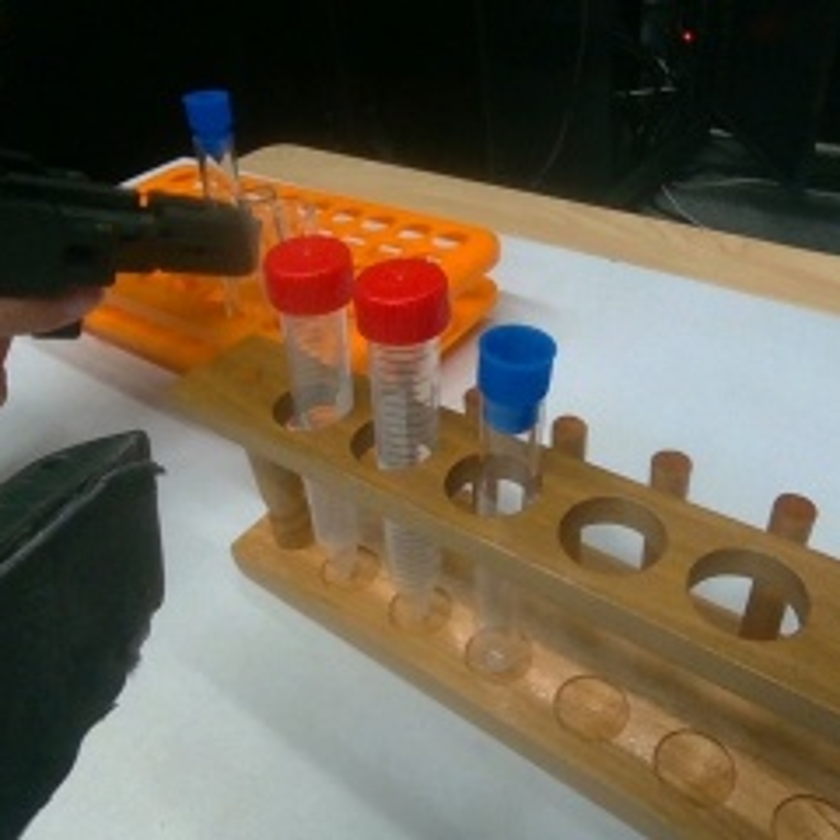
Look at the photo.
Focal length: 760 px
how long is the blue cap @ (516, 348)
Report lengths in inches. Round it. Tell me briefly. Maybe 1 inch.
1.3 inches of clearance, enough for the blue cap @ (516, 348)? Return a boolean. True
